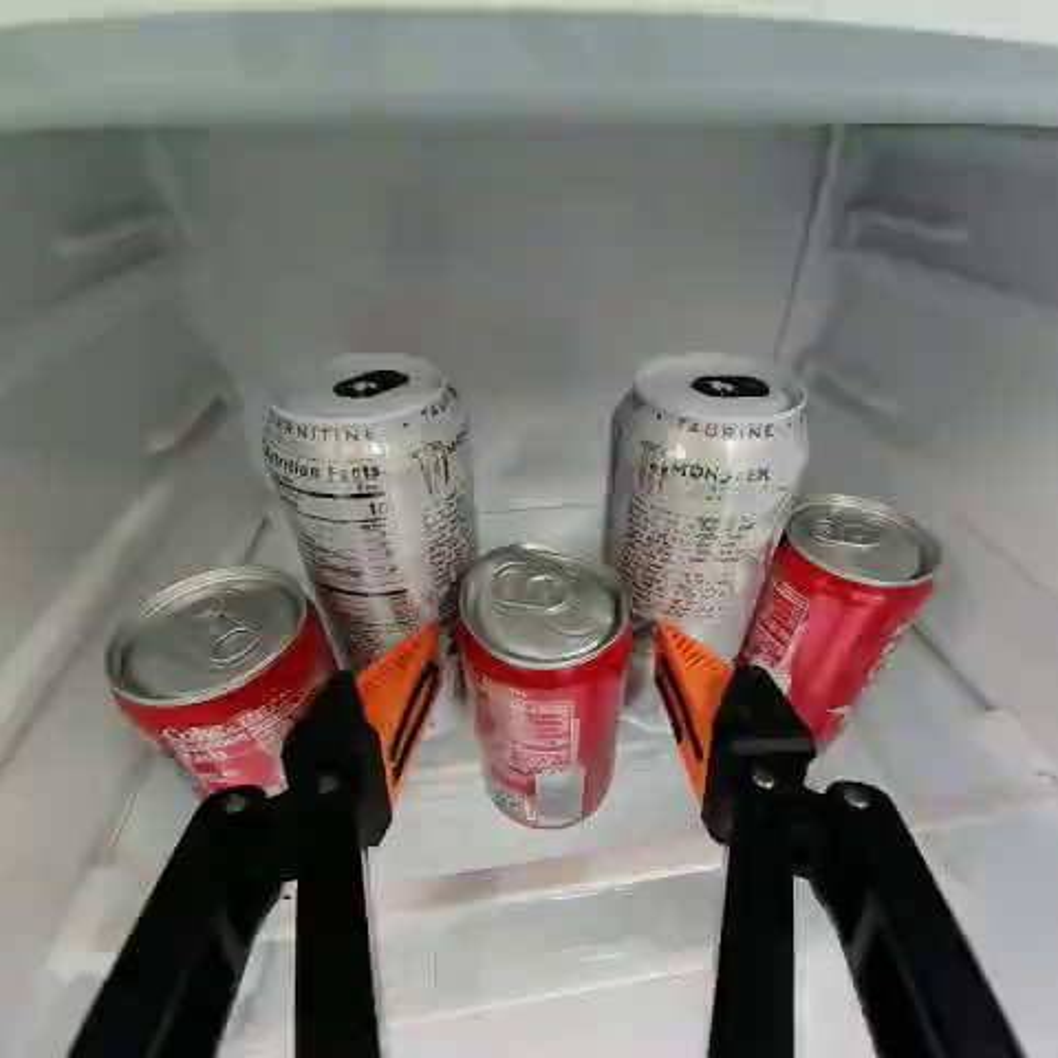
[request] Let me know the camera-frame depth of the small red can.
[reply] 162 millimeters
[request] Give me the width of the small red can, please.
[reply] 50 millimeters
